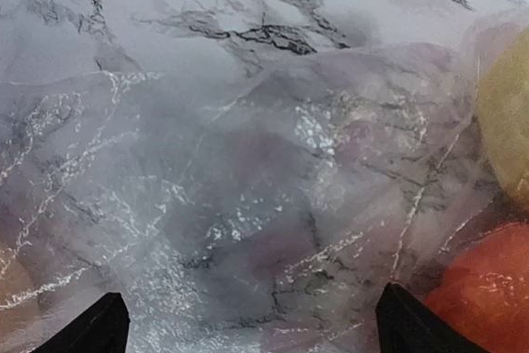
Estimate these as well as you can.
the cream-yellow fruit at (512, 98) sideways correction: right by 0.127 meters
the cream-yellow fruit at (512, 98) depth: 0.115 meters
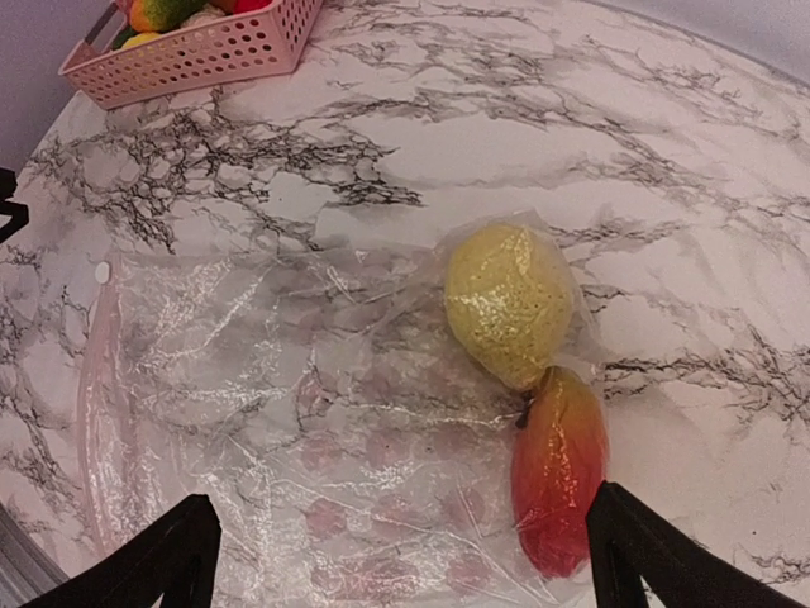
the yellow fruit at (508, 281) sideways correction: right by 0.052 meters
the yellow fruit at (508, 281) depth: 0.204 meters
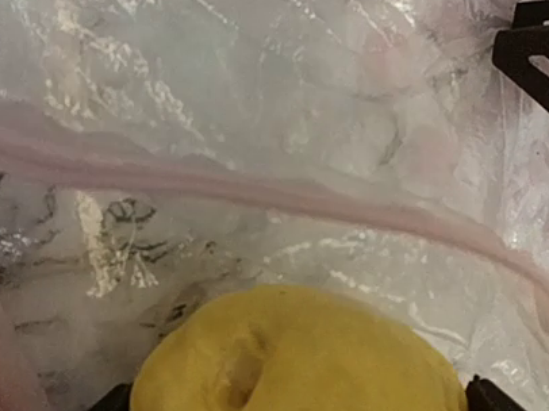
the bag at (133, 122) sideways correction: left by 0.041 meters
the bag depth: 0.104 meters
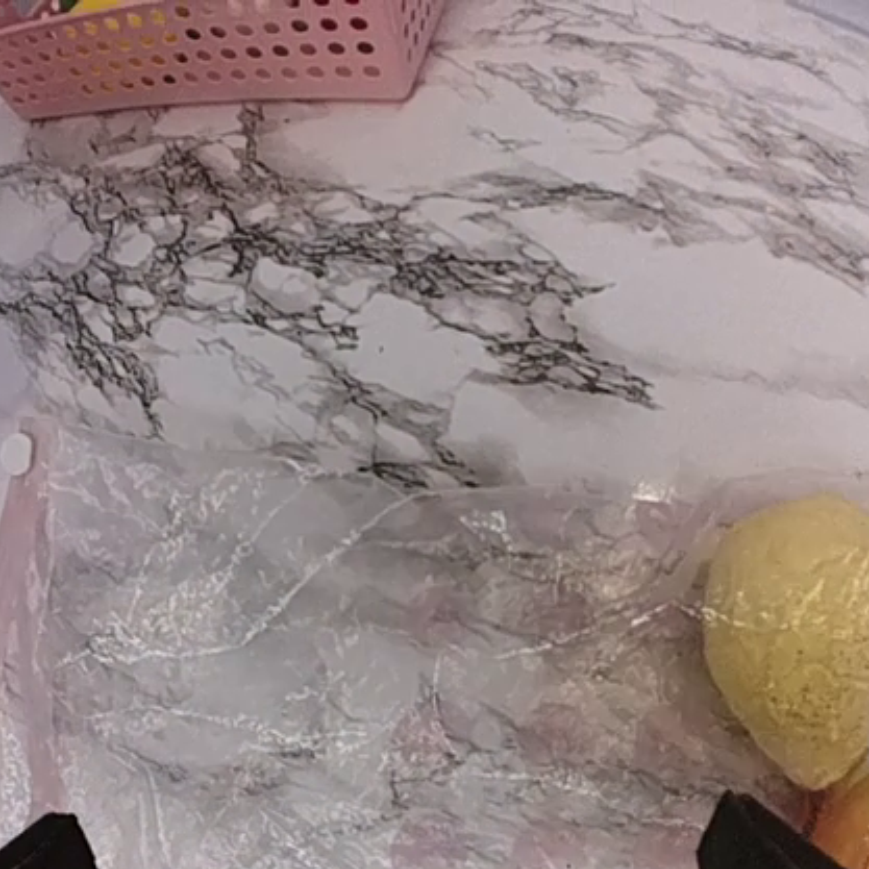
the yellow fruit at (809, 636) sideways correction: right by 0.109 meters
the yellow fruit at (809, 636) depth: 0.163 meters
